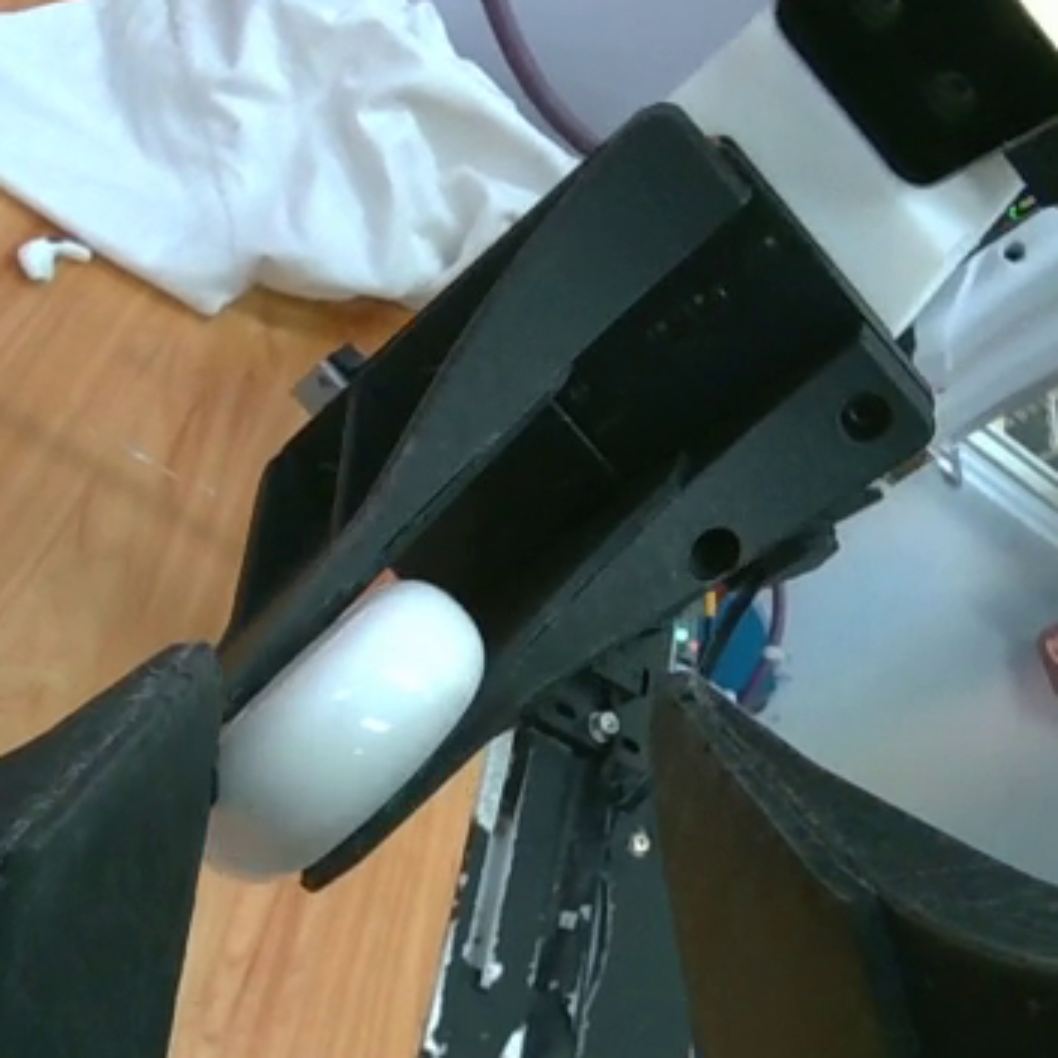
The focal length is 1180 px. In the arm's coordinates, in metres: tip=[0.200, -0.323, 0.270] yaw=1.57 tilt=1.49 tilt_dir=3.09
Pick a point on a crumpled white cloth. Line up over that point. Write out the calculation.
Crumpled white cloth: at (238, 100)
Where the gripper would land: (407, 692)
Offset right in the picture: about 0.010 m (measured parallel to the ground, though from here the point appears left of the landing spot)
Offset up in the picture: about 0.378 m
Picture right, in the arm's axes = (cos(yaw), sin(yaw)) = (cos(1.57), sin(1.57)) = (0.001, 1.000)
Picture up, in the arm's axes = (-sin(yaw), cos(yaw)) = (-1.000, 0.001)
Move = offset right * picture right + offset up * picture up = 0.010 * (0.001, 1.000) + 0.378 * (-1.000, 0.001) = (-0.378, 0.010) m
New position = tip + move = (0.200, -0.323) + (-0.378, 0.010) = (-0.178, -0.313) m
Length of the move = sqrt((-0.378)^2 + 0.010^2) = 0.378 m
Already lined up (within 0.02 m)? 0.378 >= 0.02, so no
